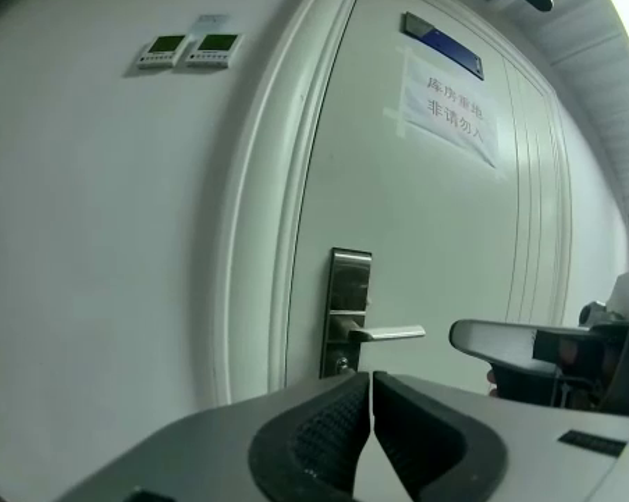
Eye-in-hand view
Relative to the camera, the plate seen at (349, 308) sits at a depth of 329 mm.
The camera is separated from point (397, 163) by 361 mm.
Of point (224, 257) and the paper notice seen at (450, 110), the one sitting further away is the paper notice seen at (450, 110).
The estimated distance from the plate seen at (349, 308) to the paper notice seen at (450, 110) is 502 mm.
